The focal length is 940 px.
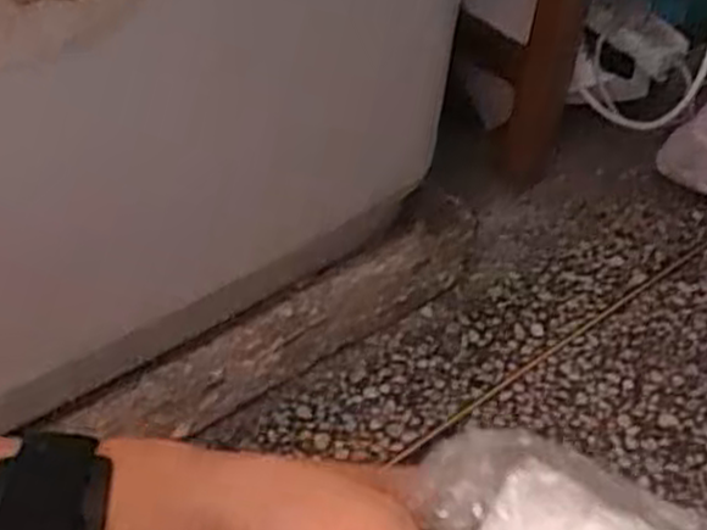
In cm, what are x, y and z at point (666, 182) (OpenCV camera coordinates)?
(35.8, -9.5, 105.8)

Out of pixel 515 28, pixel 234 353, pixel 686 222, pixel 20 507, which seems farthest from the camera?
pixel 515 28

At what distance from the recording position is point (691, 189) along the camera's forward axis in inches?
41.26

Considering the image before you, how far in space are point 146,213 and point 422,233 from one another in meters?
0.281

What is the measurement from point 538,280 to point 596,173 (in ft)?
0.736

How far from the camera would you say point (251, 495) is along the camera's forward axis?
30.8 centimetres

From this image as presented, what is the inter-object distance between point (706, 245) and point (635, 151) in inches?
5.85

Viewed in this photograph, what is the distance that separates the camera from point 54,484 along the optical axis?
0.313 m

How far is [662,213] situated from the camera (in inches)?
40.28

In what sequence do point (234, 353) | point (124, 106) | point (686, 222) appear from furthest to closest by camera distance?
point (686, 222), point (234, 353), point (124, 106)

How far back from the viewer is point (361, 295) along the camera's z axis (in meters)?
0.819

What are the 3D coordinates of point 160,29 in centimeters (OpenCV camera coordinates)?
(-10.3, -12.5, 50.7)

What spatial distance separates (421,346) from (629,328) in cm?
21.0

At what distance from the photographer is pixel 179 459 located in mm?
322

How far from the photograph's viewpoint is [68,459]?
0.319 m

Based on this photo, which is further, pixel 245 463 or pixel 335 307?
pixel 335 307

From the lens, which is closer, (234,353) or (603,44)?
(234,353)

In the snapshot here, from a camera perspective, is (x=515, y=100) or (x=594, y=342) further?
(x=515, y=100)

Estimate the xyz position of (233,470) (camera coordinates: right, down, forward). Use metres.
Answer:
(-0.039, 0.068, 0.316)

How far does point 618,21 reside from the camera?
106.6cm

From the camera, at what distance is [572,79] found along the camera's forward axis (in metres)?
1.026

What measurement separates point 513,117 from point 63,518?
2.781ft

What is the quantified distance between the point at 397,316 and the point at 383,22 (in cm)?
35.9
